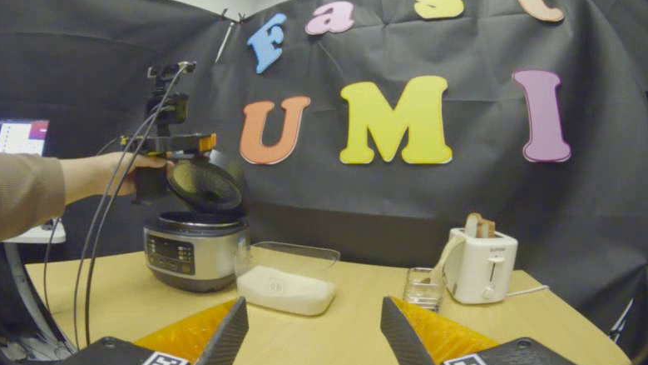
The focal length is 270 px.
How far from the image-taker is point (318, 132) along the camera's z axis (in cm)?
95.2

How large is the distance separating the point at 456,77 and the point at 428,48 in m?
0.16

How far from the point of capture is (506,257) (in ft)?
1.42

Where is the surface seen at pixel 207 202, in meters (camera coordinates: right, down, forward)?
(-0.277, 0.051, 0.612)

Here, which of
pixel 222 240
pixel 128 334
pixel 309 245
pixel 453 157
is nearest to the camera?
pixel 128 334

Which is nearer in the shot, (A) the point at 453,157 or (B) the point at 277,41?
(A) the point at 453,157

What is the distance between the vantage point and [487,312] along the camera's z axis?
1.372ft

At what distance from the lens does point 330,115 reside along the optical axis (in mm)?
936

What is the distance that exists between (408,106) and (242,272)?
0.70 meters

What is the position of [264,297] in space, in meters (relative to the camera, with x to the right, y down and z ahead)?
(-0.113, 0.246, 0.473)

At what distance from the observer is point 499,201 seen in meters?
0.64

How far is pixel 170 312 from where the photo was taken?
39.3 cm

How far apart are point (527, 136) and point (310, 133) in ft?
2.34

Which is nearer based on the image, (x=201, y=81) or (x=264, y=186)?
(x=264, y=186)

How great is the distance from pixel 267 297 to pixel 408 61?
0.88 metres

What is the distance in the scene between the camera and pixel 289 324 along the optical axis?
41.4 cm

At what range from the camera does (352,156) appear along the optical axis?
88.2cm
